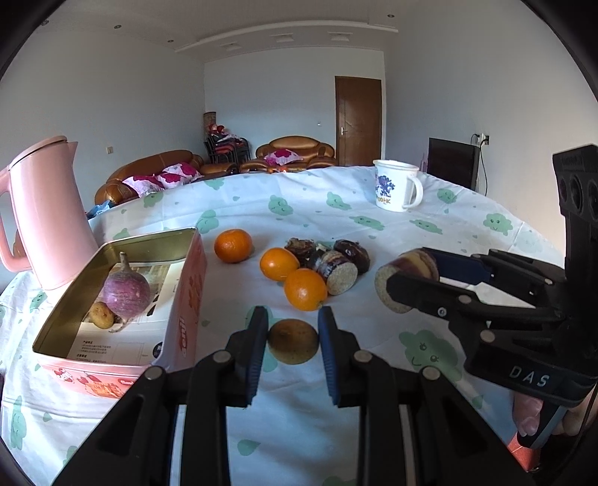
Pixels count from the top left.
Q: depth from camera for pixel (335, 353)
(Unit: m)
A: In this image, the depth of pixel (335, 353) is roughly 0.08 m.
Q: Please verify whether the lens is less than 0.2 m from pixel (212, 205). Return a boolean.
A: false
Q: What distance separates pixel (421, 137) from the camera (m)?
A: Pixel (421, 137) has a depth from the camera of 2.36 m.
Q: How far is it from pixel (335, 353) over to pixel (212, 205) (m)?
A: The Euclidean distance from pixel (335, 353) to pixel (212, 205) measures 0.39 m.
Q: how far away is pixel (323, 124) from the camera in this shot
(Unit: m)
A: Pixel (323, 124) sits 3.73 m from the camera.
Q: Which is farther from the spot the photo was taken from, pixel (253, 156) or pixel (151, 113)?
A: Out of pixel (253, 156) and pixel (151, 113), the one further from the camera is pixel (253, 156).
